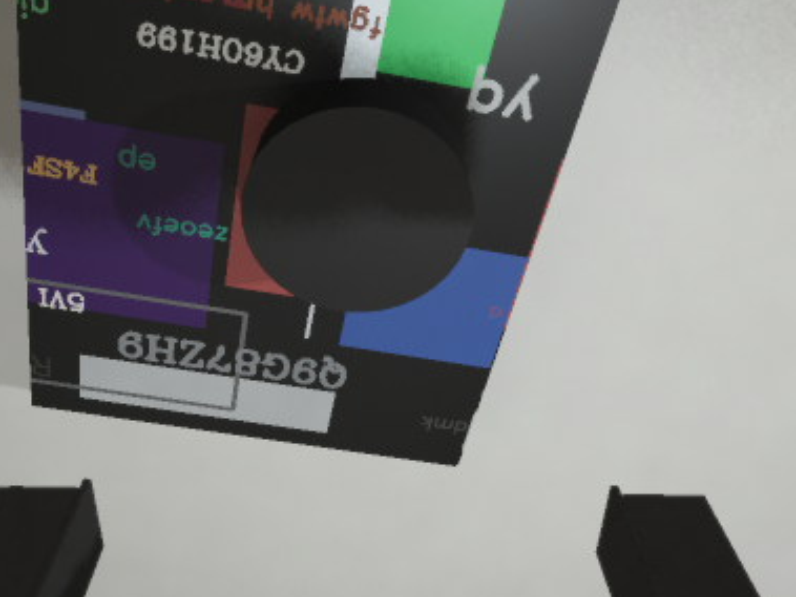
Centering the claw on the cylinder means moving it 0.1cm right and 0.5cm up.
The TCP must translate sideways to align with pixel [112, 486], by 9.5cm left.
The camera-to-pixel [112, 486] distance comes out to 28.0cm.
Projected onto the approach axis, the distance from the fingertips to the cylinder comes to 8.8cm.
